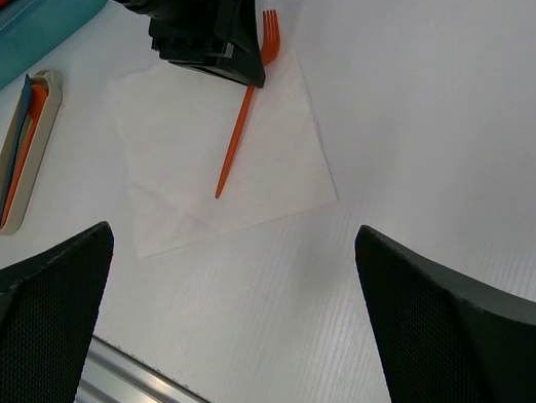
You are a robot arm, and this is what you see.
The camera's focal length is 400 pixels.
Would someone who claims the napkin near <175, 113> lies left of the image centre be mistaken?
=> no
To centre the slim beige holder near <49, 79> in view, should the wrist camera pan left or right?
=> left
